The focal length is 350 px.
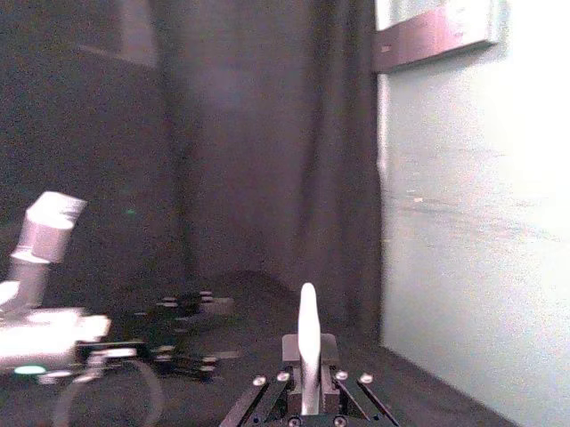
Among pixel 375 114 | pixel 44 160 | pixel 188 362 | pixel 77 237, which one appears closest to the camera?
pixel 188 362

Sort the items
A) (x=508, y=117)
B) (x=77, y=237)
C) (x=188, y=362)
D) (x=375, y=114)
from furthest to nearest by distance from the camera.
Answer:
(x=375, y=114), (x=77, y=237), (x=508, y=117), (x=188, y=362)

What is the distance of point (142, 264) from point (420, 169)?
65.5 cm

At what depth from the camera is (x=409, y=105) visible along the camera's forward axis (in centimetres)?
78.1

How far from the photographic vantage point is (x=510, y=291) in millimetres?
646

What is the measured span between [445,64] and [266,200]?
478 millimetres

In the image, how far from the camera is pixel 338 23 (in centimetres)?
78.9

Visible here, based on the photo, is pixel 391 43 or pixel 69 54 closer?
pixel 69 54

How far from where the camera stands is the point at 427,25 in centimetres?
68.0

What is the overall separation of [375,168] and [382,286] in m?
0.30

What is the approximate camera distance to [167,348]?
0.34 m

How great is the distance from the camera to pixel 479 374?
717 millimetres

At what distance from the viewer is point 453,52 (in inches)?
25.93

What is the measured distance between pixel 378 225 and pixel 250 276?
0.33 meters

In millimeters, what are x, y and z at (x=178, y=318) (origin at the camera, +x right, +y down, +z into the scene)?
(-114, 113, 377)

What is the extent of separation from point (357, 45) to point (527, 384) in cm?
77.3

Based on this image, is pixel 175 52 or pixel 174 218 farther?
pixel 174 218

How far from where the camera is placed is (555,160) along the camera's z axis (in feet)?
1.85

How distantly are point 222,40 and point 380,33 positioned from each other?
0.35 metres

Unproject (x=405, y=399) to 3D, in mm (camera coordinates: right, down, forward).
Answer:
(143, 219, 410)

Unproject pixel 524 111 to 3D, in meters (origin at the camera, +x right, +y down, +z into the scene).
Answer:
(0.407, -0.175, 0.591)

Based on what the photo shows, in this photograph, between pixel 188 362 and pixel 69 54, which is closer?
pixel 188 362

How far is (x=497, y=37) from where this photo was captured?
60.7cm
